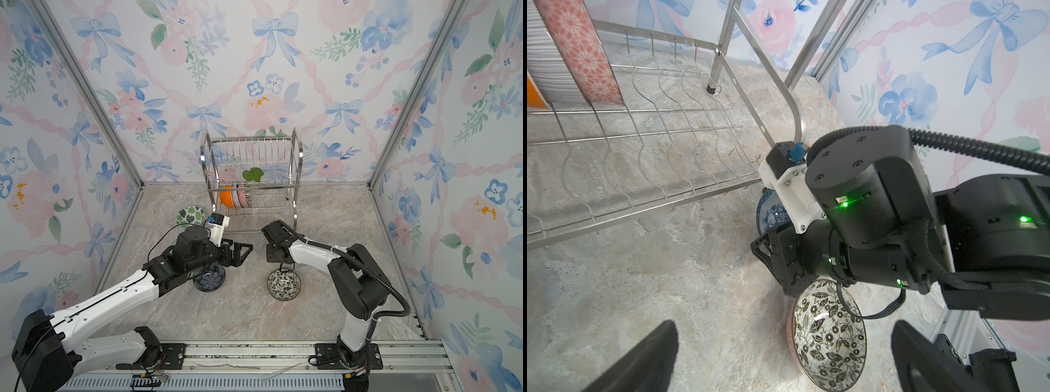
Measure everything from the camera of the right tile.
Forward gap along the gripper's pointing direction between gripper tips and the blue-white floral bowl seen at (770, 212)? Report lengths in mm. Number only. 241
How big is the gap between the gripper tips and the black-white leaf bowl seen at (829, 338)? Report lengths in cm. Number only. 27.1
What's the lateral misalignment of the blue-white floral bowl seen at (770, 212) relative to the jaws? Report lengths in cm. 2.4 to the left
